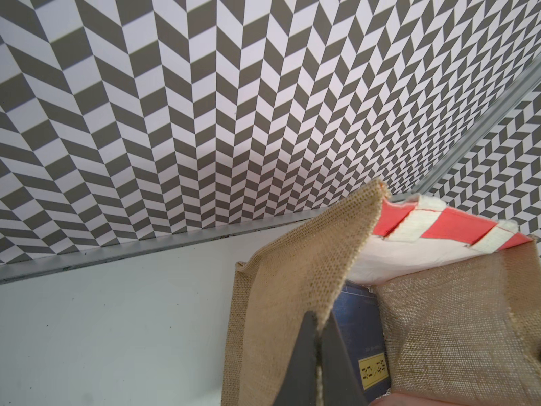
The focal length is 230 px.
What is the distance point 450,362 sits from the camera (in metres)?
0.221

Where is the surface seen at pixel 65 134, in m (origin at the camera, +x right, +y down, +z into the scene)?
(-0.210, -0.067, 0.259)

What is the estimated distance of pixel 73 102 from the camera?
23.8 cm

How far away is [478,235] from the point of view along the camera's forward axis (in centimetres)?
17.5

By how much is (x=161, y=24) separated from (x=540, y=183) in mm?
749

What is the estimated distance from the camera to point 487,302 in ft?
0.688

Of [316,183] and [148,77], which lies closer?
[148,77]

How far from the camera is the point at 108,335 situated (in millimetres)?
345

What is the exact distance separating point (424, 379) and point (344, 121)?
0.345 metres

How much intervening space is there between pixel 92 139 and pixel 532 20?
65.8cm

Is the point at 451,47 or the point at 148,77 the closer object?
the point at 148,77

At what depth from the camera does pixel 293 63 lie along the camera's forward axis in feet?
0.884

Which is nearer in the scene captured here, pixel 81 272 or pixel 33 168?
pixel 33 168

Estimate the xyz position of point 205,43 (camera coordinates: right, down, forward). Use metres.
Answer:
(-0.062, -0.146, 0.230)

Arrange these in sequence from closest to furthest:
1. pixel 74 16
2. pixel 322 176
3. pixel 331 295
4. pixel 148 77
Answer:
pixel 331 295 → pixel 74 16 → pixel 148 77 → pixel 322 176

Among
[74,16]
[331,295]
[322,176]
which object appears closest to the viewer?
[331,295]

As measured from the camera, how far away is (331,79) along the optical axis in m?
0.302

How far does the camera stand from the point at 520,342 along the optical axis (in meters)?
0.180

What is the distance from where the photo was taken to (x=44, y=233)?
0.347 metres

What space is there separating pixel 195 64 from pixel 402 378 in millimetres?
410

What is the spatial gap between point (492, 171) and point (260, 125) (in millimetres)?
616

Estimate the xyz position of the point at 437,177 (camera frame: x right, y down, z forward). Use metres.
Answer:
(0.516, -0.074, 0.651)

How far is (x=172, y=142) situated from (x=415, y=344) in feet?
1.251
